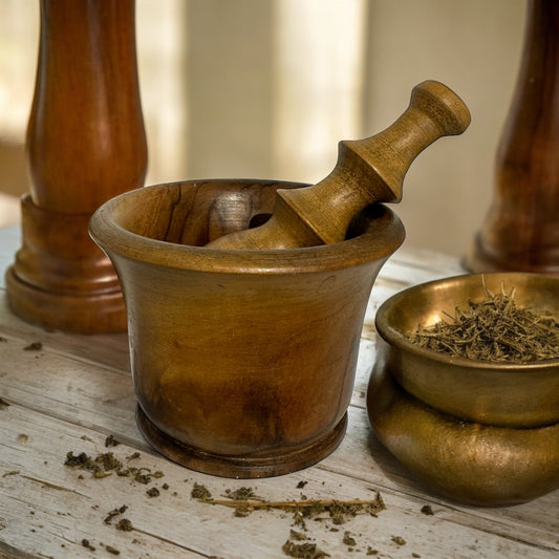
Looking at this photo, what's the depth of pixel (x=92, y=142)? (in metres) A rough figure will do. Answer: It's 0.59 m away.
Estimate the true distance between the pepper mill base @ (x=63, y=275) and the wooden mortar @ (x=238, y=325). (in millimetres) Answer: The distance is about 189 mm.
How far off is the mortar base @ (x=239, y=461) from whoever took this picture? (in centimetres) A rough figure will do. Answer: Its depth is about 48 cm.
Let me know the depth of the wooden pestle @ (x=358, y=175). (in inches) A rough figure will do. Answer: 19 in.
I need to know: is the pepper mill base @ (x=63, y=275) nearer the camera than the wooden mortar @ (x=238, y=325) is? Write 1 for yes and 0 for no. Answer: 0
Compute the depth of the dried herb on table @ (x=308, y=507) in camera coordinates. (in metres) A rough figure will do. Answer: Approximately 0.47 m.
